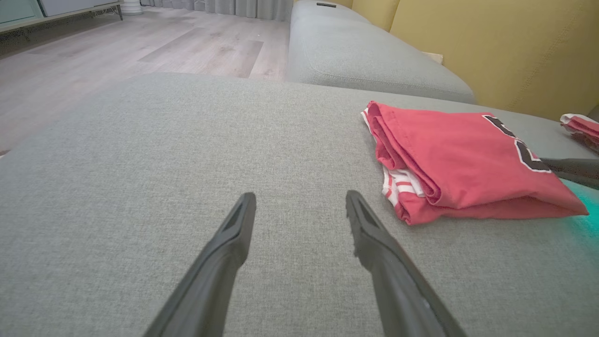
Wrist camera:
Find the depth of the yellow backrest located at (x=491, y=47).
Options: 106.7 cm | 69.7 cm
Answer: 69.7 cm
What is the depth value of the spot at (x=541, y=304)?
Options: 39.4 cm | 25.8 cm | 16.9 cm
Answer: 16.9 cm
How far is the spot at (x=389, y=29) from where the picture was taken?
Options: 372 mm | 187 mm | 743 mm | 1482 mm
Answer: 1482 mm
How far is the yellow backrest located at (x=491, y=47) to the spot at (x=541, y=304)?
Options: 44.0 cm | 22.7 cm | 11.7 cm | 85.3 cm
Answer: 85.3 cm
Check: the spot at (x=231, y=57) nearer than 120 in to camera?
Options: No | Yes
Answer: Yes
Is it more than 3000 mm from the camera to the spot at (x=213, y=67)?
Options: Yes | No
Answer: No
